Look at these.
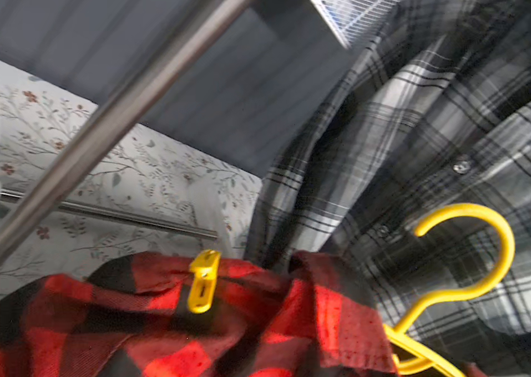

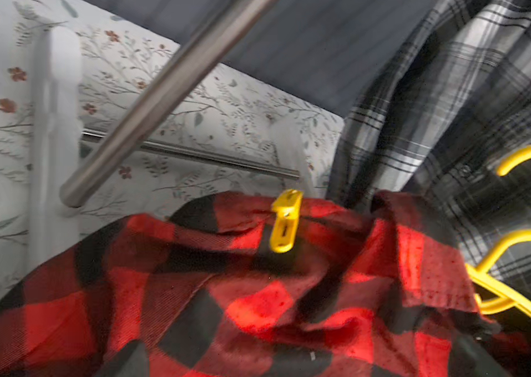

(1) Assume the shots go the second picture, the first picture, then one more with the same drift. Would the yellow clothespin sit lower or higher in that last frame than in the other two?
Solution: lower
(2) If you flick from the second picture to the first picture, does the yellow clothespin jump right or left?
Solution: left
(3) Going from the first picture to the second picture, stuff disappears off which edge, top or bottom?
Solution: top
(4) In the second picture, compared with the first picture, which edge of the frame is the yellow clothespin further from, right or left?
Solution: left
